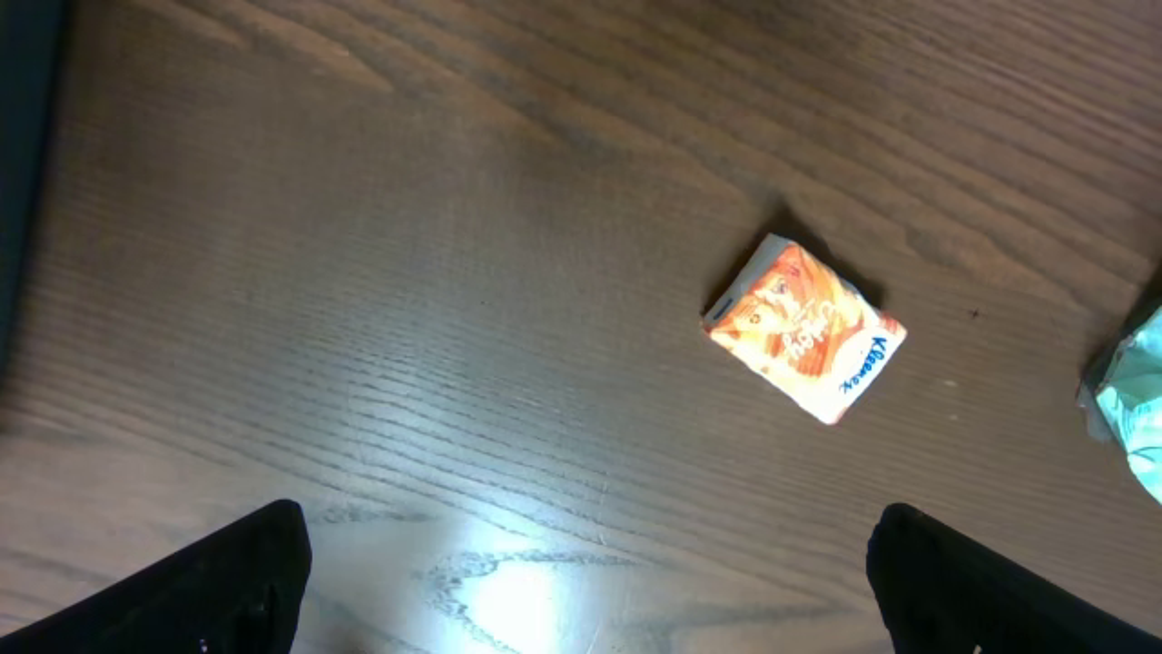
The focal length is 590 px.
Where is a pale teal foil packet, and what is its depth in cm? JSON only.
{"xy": [1128, 398], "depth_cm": 28.7}
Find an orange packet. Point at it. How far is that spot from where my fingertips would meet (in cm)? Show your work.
Where the fingertips would meet: at (580, 537), depth ~ 9.5 cm
Orange packet: at (792, 320), depth ~ 24.7 cm
Ahead = object depth - fingertip depth = 24.7 - 9.5 = 15.2 cm
Right of the fingertips ~ 8.7 cm
Down from the fingertips ~ -3.7 cm
Straight-line distance = sqrt(ahead**2 + right**2 + down**2) = sqrt(15.2**2 + 8.7**2 + (-3.7)**2) = 17.9 cm
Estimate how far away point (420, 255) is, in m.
0.26
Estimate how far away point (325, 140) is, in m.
0.25
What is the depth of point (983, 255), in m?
0.28
